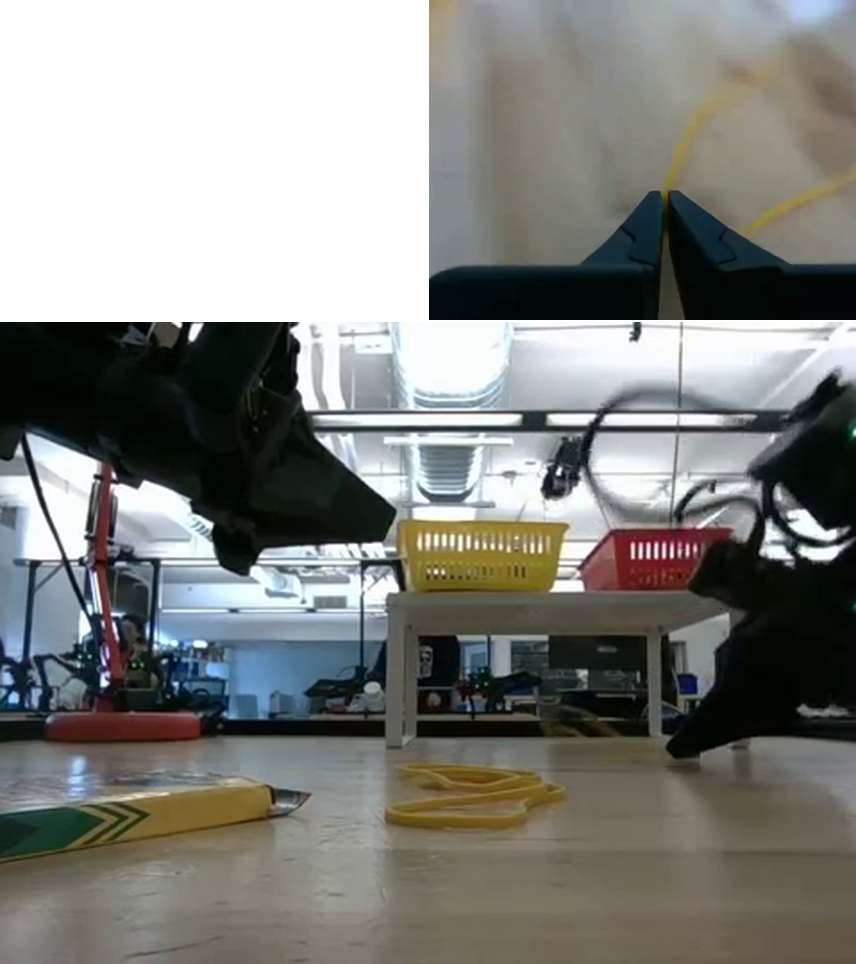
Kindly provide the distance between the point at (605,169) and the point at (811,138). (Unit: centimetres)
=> 10.2
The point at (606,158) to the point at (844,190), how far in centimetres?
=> 11.0
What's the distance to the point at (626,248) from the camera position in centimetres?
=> 6.5
